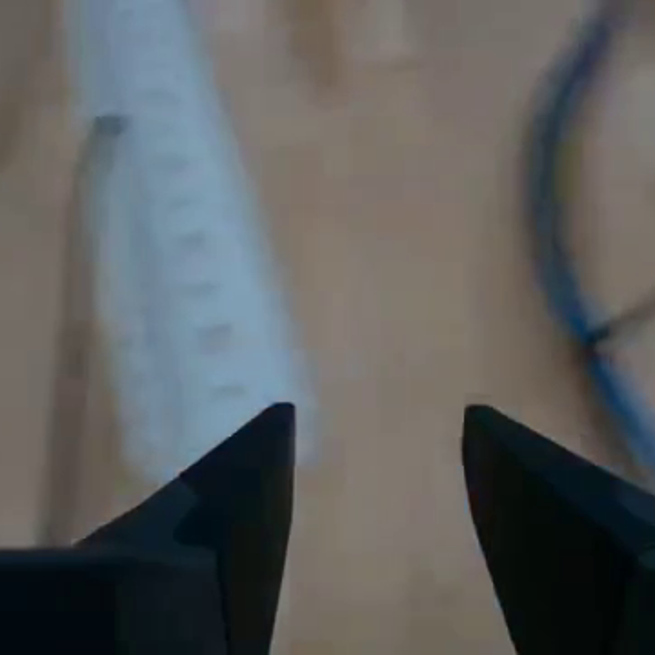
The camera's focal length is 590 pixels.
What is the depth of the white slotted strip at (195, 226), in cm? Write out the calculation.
Actual span ≈ 7.8 cm
Edge pixels: (96, 245), (259, 215)
Span in pixels = √((259 - 96)² + (245 - 215)²) = 166 px
Distance = focal length · actual span / span in pixels = 590 · 7.8 / 166 = 27.7 cm
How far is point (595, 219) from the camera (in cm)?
26.7
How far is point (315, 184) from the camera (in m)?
0.28
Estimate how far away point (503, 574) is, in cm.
8.7
